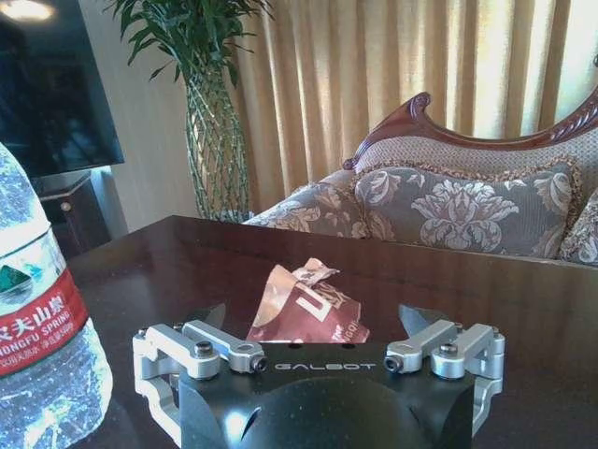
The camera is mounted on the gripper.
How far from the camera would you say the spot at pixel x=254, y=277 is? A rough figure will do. 15 in.
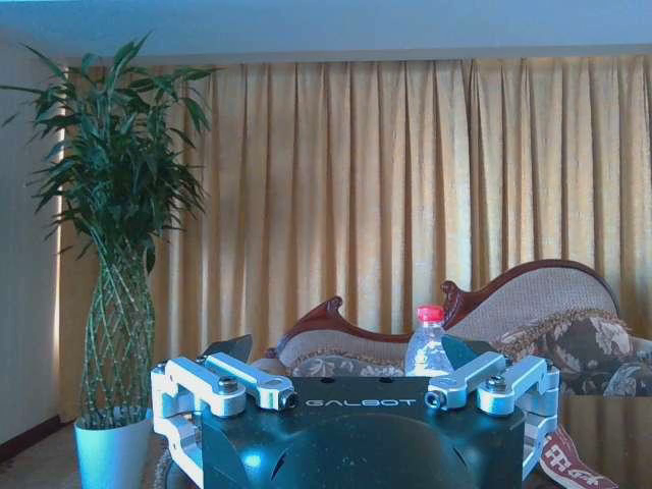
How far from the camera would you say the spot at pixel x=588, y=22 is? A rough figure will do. 81 in.
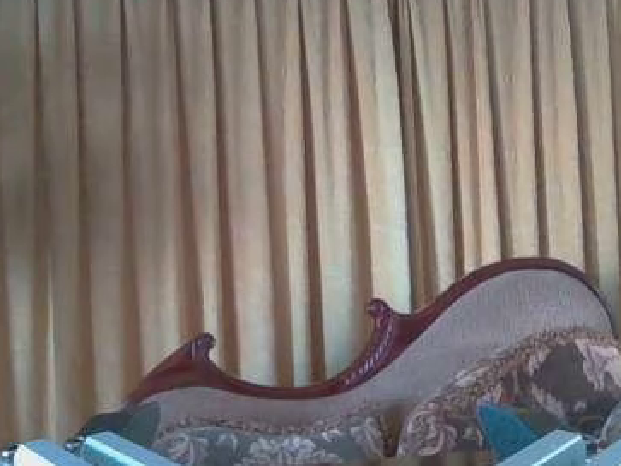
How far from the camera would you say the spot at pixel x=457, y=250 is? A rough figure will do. 112 in.
